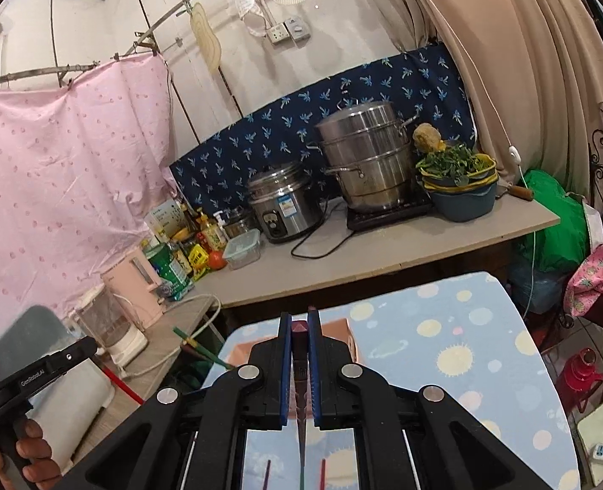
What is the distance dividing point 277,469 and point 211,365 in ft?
2.022

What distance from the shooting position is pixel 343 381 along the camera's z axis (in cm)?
7.0

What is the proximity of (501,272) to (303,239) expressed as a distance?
718mm

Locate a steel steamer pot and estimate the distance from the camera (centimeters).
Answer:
(362, 158), 71.4 centimeters

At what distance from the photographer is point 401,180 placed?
2.441 feet

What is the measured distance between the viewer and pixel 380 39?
889 millimetres

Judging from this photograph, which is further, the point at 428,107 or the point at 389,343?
the point at 428,107

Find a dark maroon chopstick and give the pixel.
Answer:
(301,421)

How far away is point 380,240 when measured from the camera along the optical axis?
2.411ft

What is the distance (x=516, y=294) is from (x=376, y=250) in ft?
2.087

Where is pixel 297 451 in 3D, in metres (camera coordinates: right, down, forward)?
(-0.006, 0.317, 0.313)

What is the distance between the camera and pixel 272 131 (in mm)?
1079

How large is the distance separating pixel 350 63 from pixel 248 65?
1.594ft

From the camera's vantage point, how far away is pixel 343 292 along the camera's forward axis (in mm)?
740

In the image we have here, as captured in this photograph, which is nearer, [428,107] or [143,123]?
[428,107]

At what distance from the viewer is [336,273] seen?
68.0 centimetres

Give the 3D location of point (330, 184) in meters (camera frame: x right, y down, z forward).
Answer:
(0.131, -0.275, 1.166)

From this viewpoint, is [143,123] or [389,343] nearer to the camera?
[389,343]

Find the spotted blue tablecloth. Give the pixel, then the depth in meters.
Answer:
(460, 353), 0.349 meters

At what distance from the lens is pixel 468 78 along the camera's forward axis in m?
0.688
